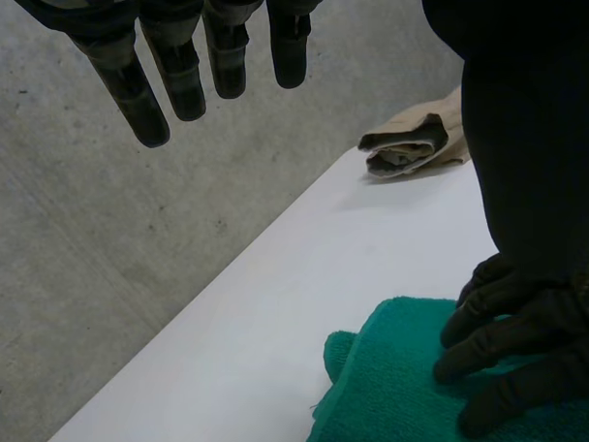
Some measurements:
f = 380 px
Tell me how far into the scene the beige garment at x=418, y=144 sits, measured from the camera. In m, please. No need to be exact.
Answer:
The camera is 0.61 m from the beige garment at x=418, y=144.
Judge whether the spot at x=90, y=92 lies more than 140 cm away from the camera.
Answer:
no
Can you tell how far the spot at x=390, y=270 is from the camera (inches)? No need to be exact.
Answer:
Close to 17 in.
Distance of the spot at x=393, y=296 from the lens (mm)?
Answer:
It's about 399 mm away.
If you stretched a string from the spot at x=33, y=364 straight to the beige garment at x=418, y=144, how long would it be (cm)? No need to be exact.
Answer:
roughly 67 cm
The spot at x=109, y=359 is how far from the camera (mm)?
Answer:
It's 618 mm away.
